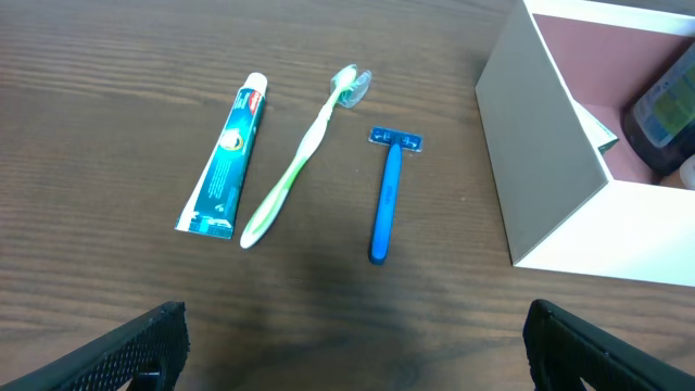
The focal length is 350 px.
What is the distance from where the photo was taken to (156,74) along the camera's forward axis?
30.8 centimetres

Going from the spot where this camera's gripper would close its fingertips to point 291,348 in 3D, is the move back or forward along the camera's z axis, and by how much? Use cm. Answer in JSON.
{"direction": "forward", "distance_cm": 9.5}

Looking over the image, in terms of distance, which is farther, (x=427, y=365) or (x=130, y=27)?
(x=130, y=27)

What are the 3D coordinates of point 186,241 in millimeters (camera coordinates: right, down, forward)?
(-102, 28, 219)

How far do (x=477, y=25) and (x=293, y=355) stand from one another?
41.2 cm

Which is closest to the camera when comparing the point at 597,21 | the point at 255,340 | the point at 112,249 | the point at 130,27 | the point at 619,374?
the point at 619,374

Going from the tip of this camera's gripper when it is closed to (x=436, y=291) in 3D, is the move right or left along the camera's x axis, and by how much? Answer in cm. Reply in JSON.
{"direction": "right", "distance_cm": 5.4}

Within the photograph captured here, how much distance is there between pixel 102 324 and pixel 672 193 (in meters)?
0.292

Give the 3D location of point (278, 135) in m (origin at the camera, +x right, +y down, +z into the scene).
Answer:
(-0.056, -0.048, 0.280)

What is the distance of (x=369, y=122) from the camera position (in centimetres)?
30.0

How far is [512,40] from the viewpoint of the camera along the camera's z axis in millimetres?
263

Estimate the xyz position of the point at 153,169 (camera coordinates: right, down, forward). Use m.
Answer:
(-0.138, -0.018, 0.248)

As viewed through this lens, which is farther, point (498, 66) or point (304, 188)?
point (498, 66)

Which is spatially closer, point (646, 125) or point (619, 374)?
point (619, 374)

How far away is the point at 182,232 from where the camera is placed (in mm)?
222

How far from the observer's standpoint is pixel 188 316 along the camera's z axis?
194mm

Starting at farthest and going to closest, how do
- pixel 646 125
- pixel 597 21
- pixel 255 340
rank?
pixel 646 125, pixel 597 21, pixel 255 340

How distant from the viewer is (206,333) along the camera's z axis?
0.190m

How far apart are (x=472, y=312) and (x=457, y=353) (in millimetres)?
27

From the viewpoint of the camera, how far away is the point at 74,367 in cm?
6.4

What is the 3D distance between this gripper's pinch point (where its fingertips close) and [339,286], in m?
0.120

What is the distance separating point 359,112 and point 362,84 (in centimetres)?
2.5

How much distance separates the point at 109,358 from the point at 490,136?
0.285m

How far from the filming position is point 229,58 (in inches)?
13.09

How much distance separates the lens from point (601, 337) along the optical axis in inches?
2.79

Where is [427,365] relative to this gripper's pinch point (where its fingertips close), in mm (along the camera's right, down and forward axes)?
(44, 59, 97)

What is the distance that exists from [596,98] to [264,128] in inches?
12.33
